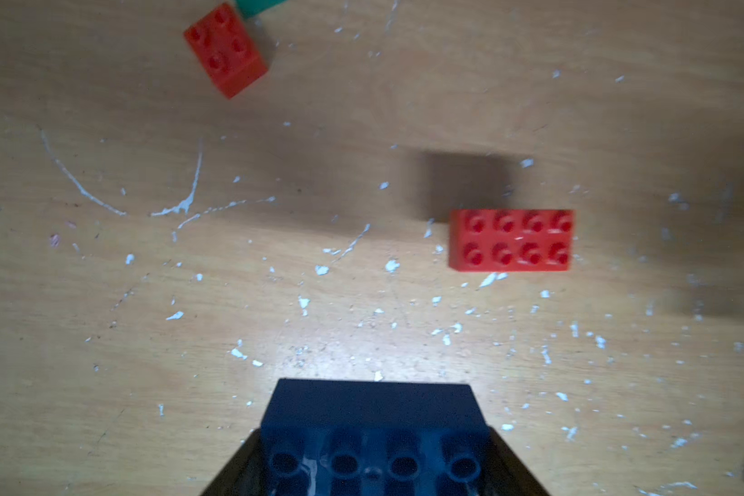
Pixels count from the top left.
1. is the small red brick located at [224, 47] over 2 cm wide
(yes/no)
Yes.
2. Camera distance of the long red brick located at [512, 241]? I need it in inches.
6.4
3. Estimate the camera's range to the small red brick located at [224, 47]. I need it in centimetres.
17.4
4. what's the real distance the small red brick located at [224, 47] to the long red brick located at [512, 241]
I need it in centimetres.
19.0
